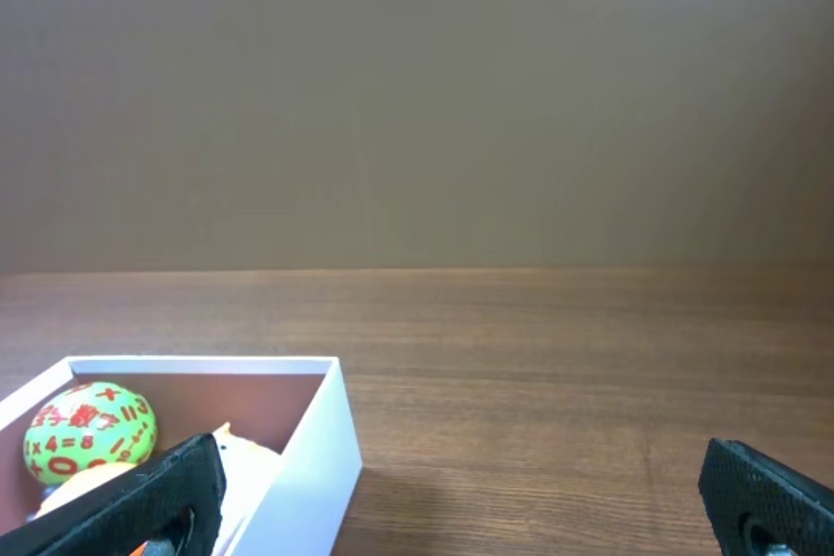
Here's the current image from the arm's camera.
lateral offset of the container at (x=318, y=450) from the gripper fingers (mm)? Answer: 88 millimetres left.
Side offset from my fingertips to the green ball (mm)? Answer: 221 millimetres left.
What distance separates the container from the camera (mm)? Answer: 277 millimetres.
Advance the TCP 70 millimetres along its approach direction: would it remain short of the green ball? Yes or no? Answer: Yes.
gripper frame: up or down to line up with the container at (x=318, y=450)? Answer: Down.
